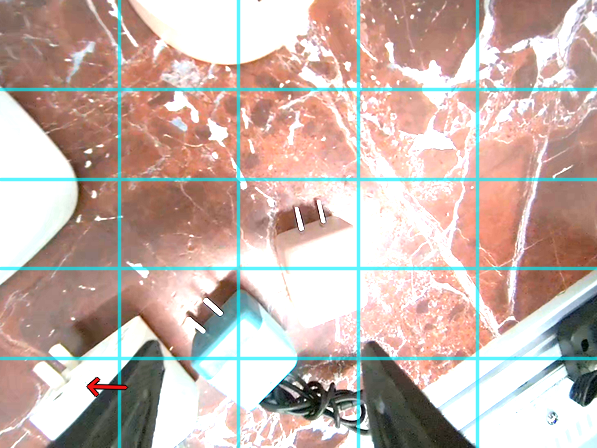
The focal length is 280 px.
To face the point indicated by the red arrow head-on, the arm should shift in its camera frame down.
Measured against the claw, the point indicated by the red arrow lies left.
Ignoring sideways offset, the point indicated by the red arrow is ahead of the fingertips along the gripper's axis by 17 mm.
